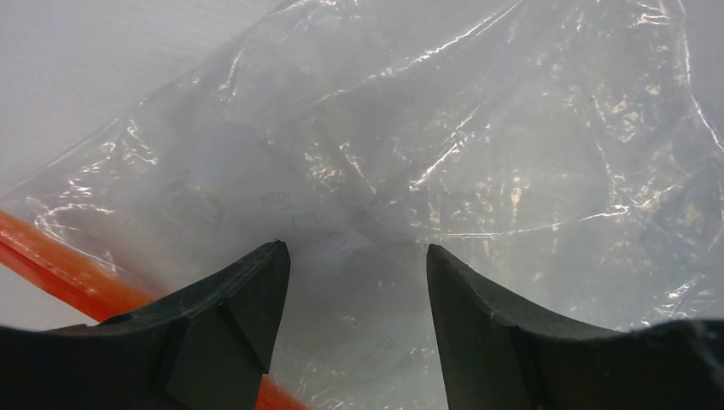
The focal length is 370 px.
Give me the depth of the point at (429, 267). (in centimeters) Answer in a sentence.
From the viewpoint of this photo, the point at (429, 267) is 14.0 centimeters away.
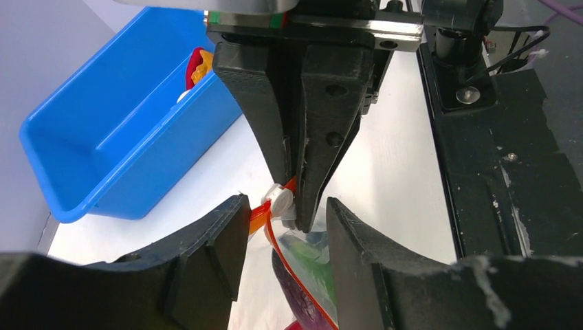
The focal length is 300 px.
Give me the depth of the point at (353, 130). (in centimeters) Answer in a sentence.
From the viewpoint of this photo, the point at (353, 130) is 15.1 centimeters away.
